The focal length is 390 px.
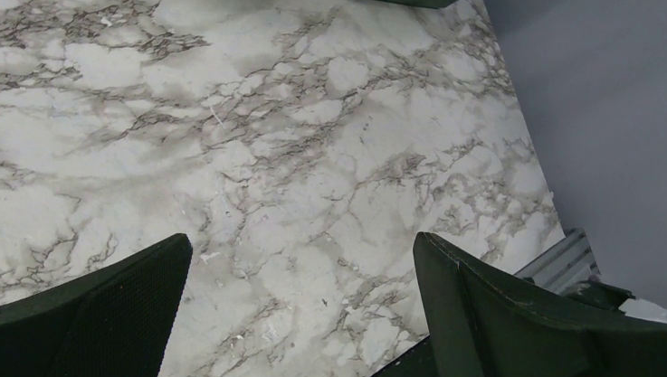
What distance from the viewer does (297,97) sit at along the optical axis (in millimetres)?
436

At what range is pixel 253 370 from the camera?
1.130 feet

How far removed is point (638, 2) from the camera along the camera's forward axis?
0.596m

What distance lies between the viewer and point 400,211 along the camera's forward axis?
49.0 cm

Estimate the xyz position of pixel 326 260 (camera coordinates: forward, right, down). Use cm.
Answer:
(41.2, -0.8, 7.6)

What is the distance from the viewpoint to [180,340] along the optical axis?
31.5 centimetres

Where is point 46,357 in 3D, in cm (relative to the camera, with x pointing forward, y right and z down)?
(6.9, -5.2, 3.1)

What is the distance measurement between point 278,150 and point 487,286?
1.095ft

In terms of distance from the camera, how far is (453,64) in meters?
0.626

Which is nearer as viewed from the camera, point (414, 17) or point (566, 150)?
point (414, 17)

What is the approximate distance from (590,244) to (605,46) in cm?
34.6

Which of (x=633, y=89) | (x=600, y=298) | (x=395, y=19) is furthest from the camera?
(x=633, y=89)

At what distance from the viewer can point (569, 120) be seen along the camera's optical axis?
0.706m

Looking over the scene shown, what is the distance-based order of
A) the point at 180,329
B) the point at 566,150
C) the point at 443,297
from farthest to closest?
1. the point at 566,150
2. the point at 180,329
3. the point at 443,297

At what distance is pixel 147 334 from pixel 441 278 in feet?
0.289

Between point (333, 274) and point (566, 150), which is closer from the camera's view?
point (333, 274)

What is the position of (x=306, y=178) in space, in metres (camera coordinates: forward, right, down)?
(0.420, -0.029, -0.011)

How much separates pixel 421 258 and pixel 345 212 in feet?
0.979

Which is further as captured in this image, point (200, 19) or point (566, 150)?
point (566, 150)

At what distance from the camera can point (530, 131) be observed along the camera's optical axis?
2.483 ft

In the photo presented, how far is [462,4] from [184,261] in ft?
2.291

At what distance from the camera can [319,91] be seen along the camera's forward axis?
456 millimetres

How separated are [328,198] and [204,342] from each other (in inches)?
7.49
